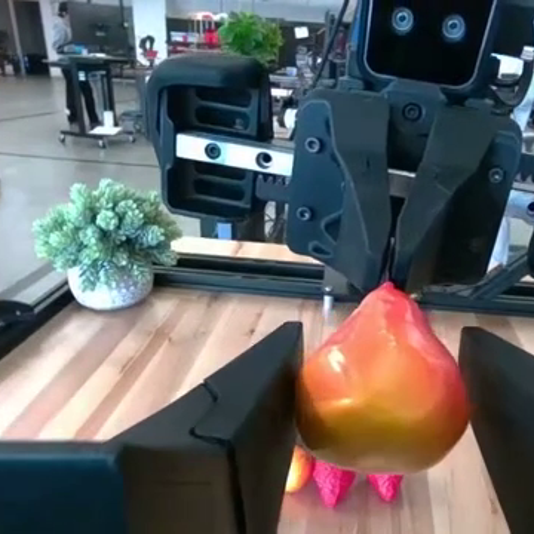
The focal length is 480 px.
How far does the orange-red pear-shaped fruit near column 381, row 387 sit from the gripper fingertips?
0.025 metres

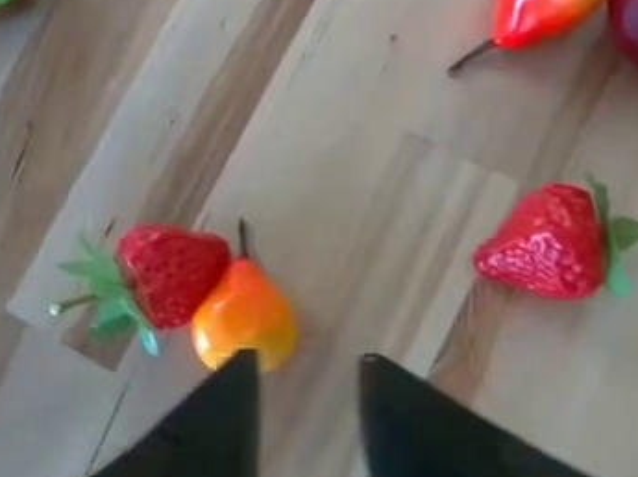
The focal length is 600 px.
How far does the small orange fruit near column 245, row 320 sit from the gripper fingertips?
0.057 metres

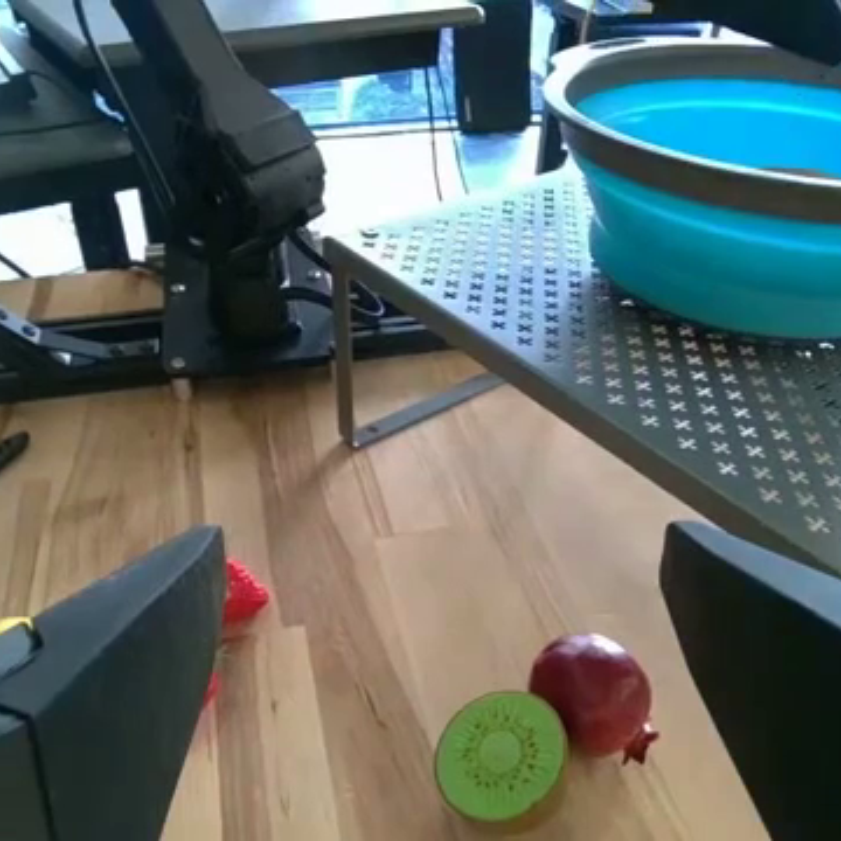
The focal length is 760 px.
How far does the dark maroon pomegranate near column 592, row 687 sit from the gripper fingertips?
0.216 metres

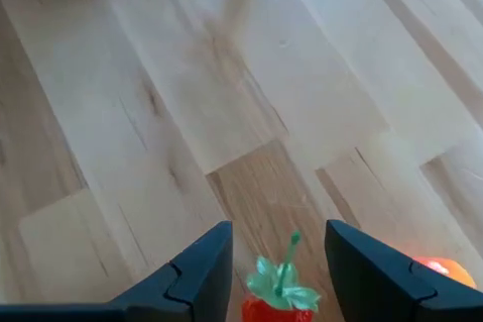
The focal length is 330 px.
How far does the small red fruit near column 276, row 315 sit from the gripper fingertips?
0.029 metres

